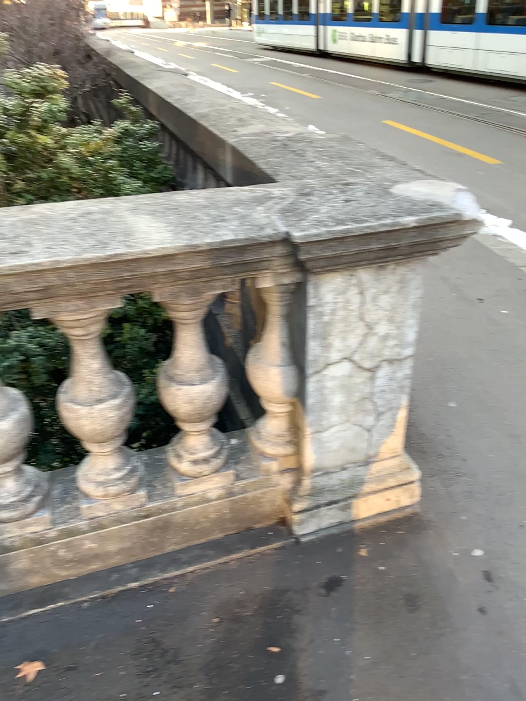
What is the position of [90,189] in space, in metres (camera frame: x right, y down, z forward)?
(-0.82, -0.73, 2.77)

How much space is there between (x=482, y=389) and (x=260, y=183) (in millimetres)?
1522

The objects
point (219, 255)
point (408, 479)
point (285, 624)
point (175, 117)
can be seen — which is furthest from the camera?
point (175, 117)

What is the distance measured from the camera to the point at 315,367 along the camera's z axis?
5.29ft

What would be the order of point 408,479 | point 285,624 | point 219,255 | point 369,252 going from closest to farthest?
point 219,255 → point 369,252 → point 285,624 → point 408,479

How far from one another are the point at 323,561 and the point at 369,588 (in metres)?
0.16

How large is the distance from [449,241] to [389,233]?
0.18 meters

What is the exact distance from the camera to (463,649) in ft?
5.09

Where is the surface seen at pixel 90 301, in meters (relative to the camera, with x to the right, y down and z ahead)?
(-0.40, -0.10, 1.35)

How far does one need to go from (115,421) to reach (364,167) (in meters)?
1.01

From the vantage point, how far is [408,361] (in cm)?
172

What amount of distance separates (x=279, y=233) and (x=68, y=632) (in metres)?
1.24

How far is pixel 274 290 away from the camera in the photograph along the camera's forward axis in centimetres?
160

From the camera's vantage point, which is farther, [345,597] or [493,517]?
[493,517]

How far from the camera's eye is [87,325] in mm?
1440

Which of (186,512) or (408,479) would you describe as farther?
(408,479)

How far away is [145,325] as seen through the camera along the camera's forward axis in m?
2.65

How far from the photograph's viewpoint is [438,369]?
8.94 feet

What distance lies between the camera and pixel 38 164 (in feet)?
8.89

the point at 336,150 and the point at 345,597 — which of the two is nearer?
the point at 345,597

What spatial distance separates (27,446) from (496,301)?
2584 mm

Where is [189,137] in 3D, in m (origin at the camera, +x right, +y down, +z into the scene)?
(-0.35, -0.99, 2.79)

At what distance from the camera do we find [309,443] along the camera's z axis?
177 cm
